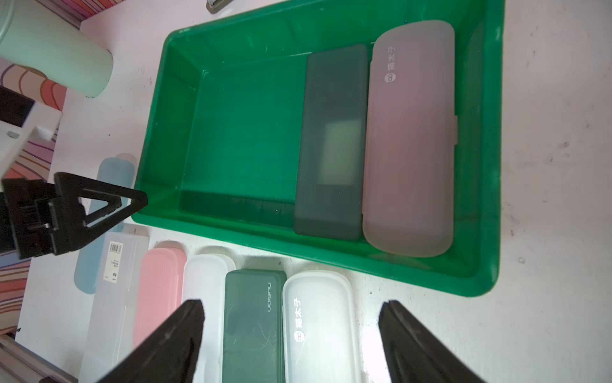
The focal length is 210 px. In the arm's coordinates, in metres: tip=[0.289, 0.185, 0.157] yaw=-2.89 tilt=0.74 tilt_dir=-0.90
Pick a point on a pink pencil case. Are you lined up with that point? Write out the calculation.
Pink pencil case: at (162, 266)
Spot straight below the gripper: (348, 270)
Error right in the picture ≈ -0.257 m
Error up in the picture ≈ -0.006 m
Picture right, in the arm's axes = (cos(yaw), sin(yaw)) = (cos(-2.89), sin(-2.89)) = (-0.969, -0.249)
Picture up, in the arm's axes = (-sin(yaw), cos(yaw)) = (0.249, -0.969)
Move = error right × picture right + error up × picture up = -0.257 × (-0.969, -0.249) + (-0.006) × (0.249, -0.969) = (0.248, 0.070) m
Target = tip + move = (0.289, 0.185) + (0.248, 0.070) = (0.537, 0.255) m
Distance to move = √(0.248² + 0.070²) = 0.258 m
Lined up (within 0.02 m)? 0.258 ≥ 0.02, so no
